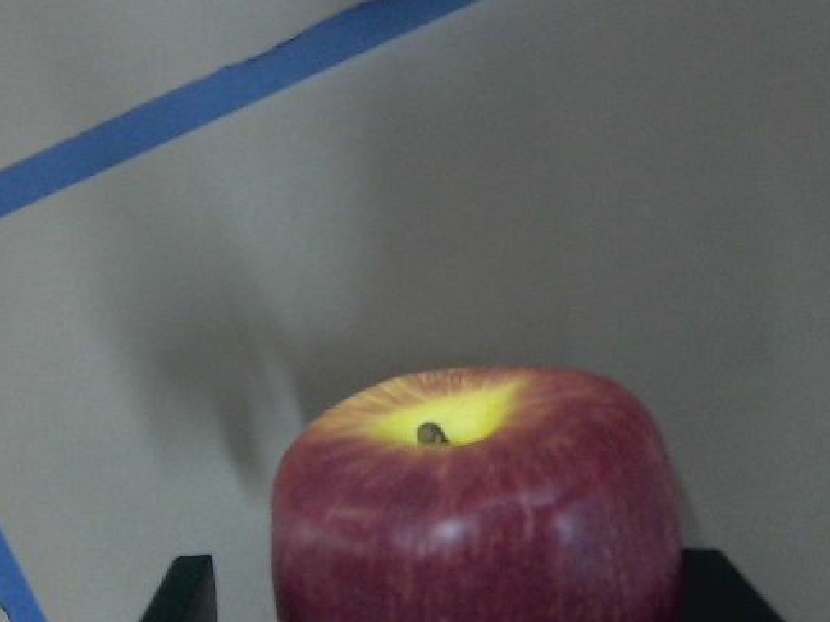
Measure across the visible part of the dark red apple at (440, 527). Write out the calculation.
True span ≈ 7.3 cm
Opposite edges: (273, 527), (678, 527)
Apparent span = 678 − 273 = 405 px
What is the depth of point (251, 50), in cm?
16.5
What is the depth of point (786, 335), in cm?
16.4
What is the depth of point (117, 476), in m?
0.182
